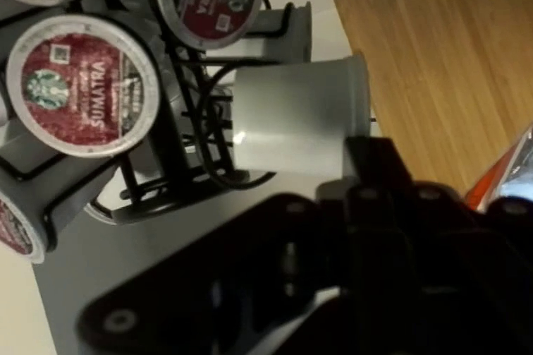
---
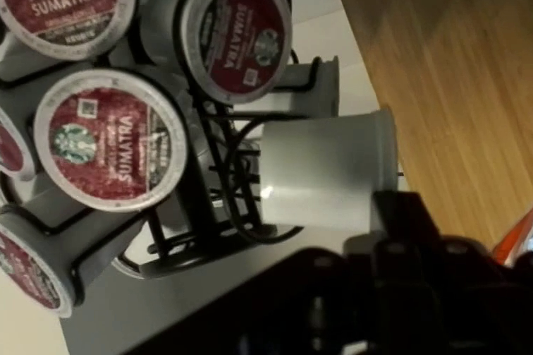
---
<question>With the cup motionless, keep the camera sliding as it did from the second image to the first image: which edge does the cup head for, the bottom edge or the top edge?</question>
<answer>the top edge</answer>
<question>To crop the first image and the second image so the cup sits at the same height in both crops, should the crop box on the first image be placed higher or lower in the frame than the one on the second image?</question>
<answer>higher</answer>
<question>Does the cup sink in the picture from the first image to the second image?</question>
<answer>yes</answer>
